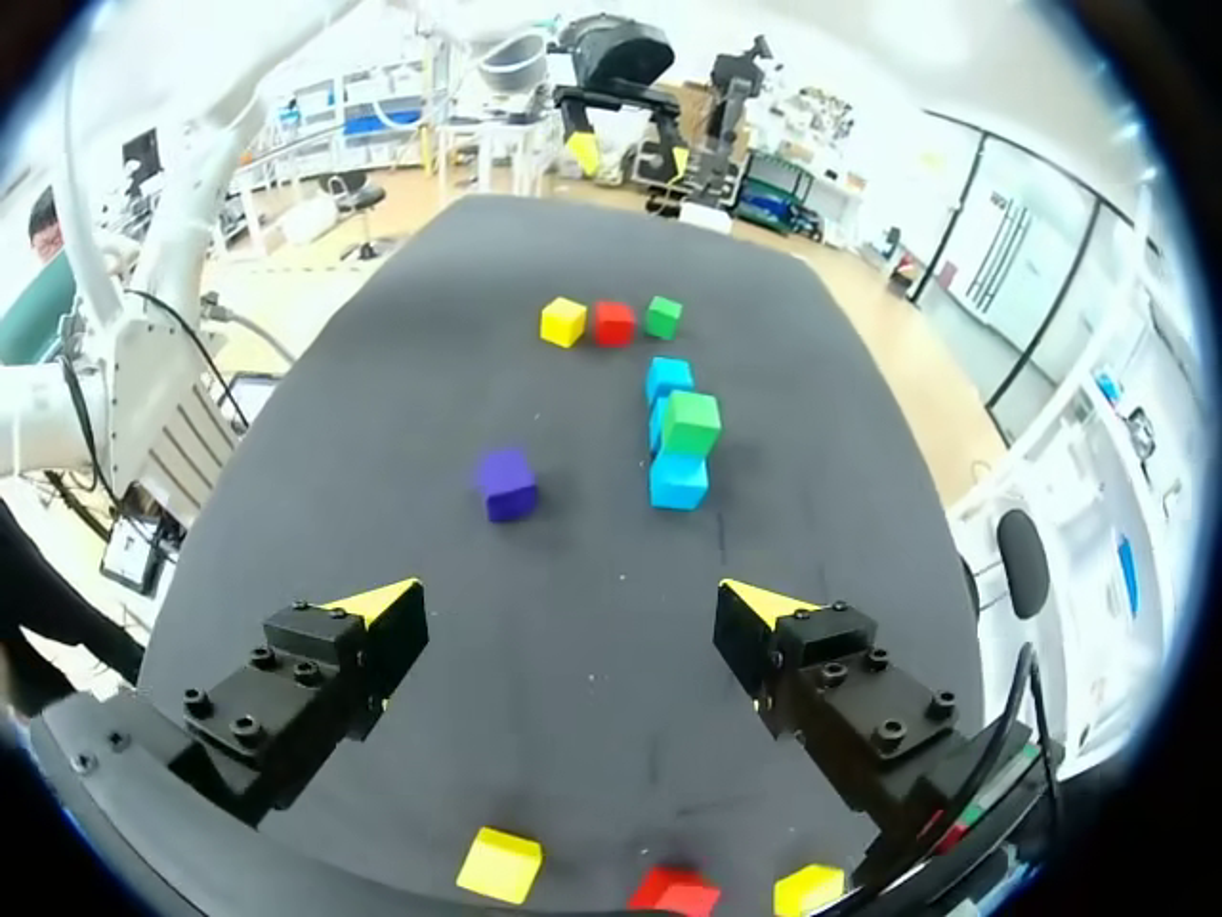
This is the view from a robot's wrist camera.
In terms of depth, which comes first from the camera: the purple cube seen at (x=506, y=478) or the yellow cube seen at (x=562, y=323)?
purple cube
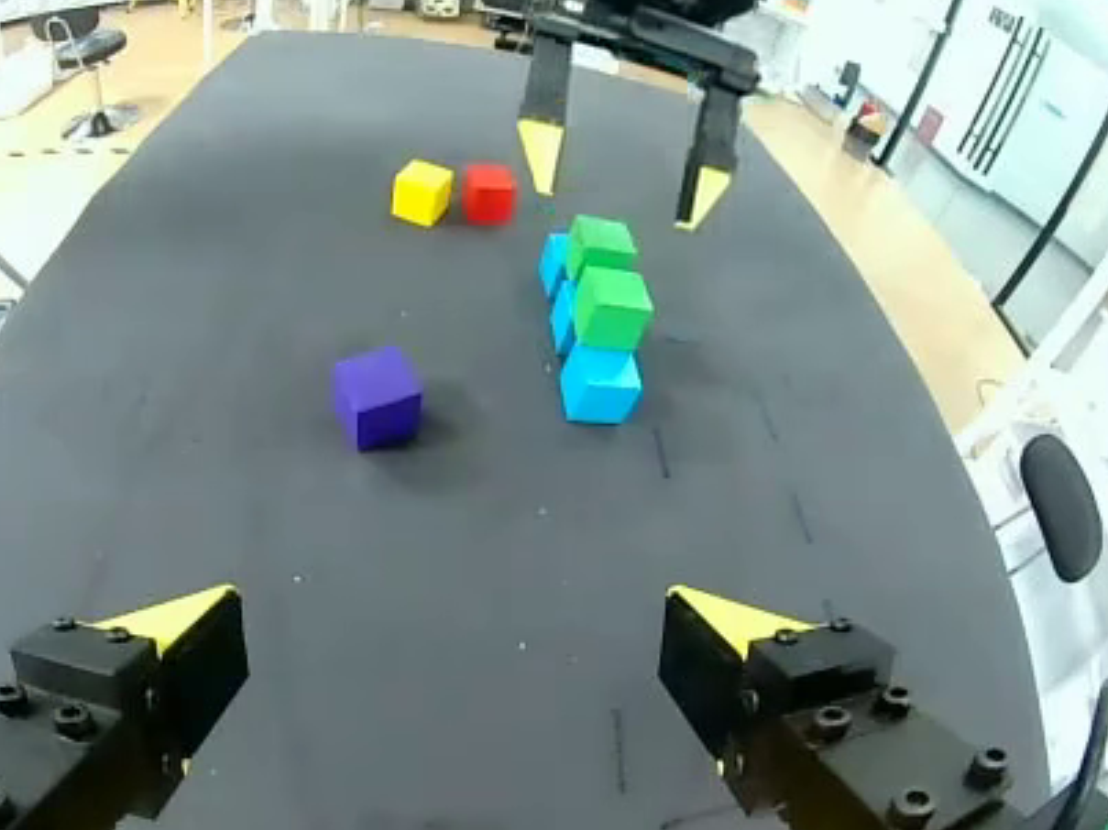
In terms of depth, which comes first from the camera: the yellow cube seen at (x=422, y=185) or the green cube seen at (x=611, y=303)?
green cube
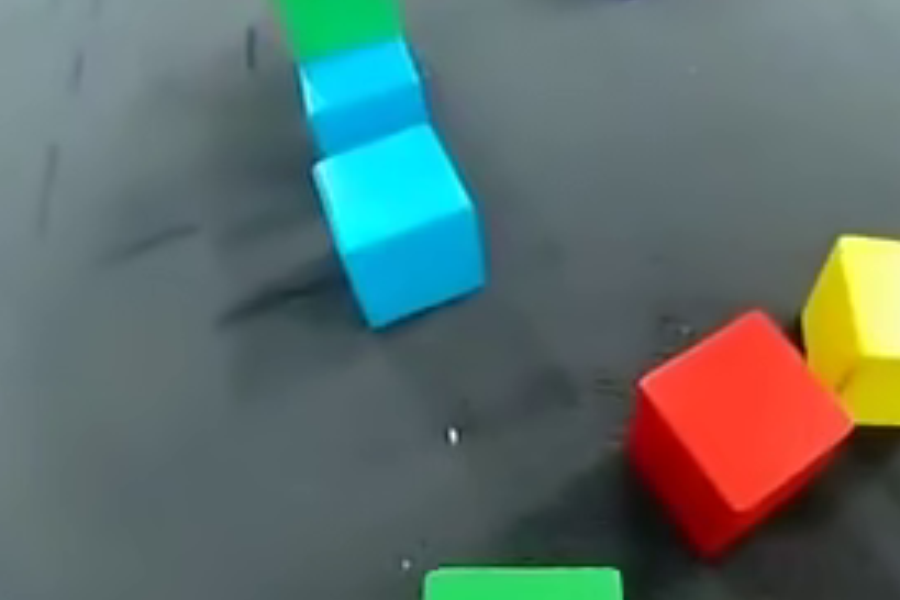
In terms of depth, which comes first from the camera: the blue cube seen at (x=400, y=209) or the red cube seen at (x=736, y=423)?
red cube
